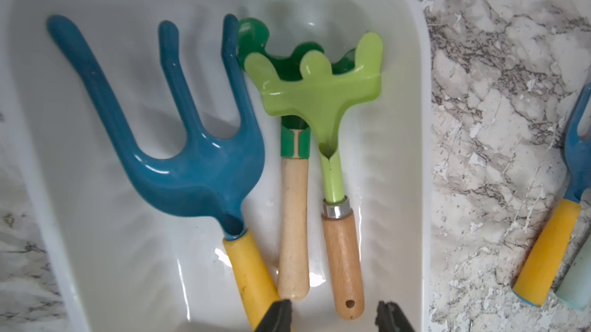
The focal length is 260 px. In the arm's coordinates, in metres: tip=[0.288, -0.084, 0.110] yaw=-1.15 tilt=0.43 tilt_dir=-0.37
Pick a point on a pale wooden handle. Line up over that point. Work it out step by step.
Pale wooden handle: at (294, 228)
Where the gripper would land: (294, 227)
Gap right in the picture ≈ 0.000 m
Gap up in the picture ≈ 0.000 m
Picture right, in the arm's axes = (cos(yaw), sin(yaw)) = (cos(-1.15), sin(-1.15)) = (0.408, -0.913)
Picture up, in the arm's axes = (-sin(yaw), cos(yaw)) = (0.913, 0.408)
Move = gap right × picture right + gap up × picture up = 0.000 × (0.408, -0.913) + 0.000 × (0.913, 0.408) = (0.000, 0.000) m
New position = tip + move = (0.288, -0.084) + (0.000, 0.000) = (0.288, -0.084) m
Distance to move = √(0.000² + 0.000²) = 0.000 m
Lined up before moving (within 0.02 m)? 0.000 < 0.02, so yes
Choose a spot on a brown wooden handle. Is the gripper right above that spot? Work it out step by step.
Brown wooden handle: at (342, 252)
Where the gripper would land: (294, 227)
Gap right in the picture ≈ 0.031 m
Gap up in the picture ≈ -0.018 m
Picture right, in the arm's axes = (cos(yaw), sin(yaw)) = (cos(-1.15), sin(-1.15)) = (0.408, -0.913)
Picture up, in the arm's axes = (-sin(yaw), cos(yaw)) = (0.913, 0.408)
Move = gap right × picture right + gap up × picture up = 0.031 × (0.408, -0.913) + (-0.018) × (0.913, 0.408) = (-0.004, -0.036) m
New position = tip + move = (0.288, -0.084) + (-0.004, -0.036) = (0.284, -0.120) m
Distance to move = √((-0.004)² + (-0.036)²) = 0.036 m
Lined up (within 0.02 m)? 0.036 ≥ 0.02, so no
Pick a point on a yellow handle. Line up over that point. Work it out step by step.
Yellow handle: at (255, 276)
Where the gripper would land: (294, 227)
Gap right in the picture ≈ -0.026 m
Gap up in the picture ≈ -0.024 m
Picture right, in the arm's axes = (cos(yaw), sin(yaw)) = (cos(-1.15), sin(-1.15)) = (0.408, -0.913)
Picture up, in the arm's axes = (-sin(yaw), cos(yaw)) = (0.913, 0.408)
Move = gap right × picture right + gap up × picture up = -0.026 × (0.408, -0.913) + (-0.024) × (0.913, 0.408) = (-0.033, 0.014) m
New position = tip + move = (0.288, -0.084) + (-0.033, 0.014) = (0.255, -0.070) m
Distance to move = √((-0.033)² + 0.014²) = 0.036 m
Lined up before moving (within 0.02 m)? 0.036 ≥ 0.02, so no
